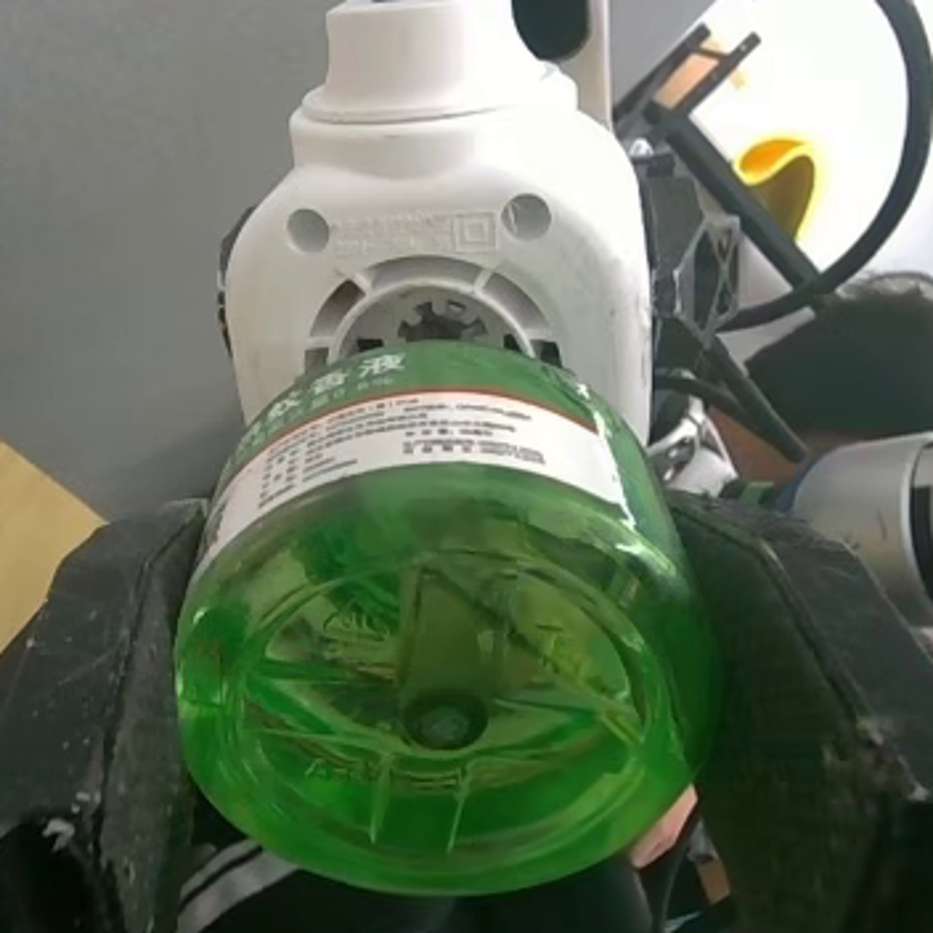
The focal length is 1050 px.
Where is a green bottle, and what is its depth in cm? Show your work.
Position in the image: (449, 677)
Edges: (181, 618), (701, 618)
Span in pixels = 701 - 181 = 520 px
Real span ≈ 3.9 cm
Depth = focal length · real span / span in pixels = 1050 · 3.9 / 520 = 7.9 cm
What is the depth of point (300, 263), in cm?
12.9
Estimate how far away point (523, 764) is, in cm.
8.6
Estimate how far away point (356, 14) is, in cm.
11.9
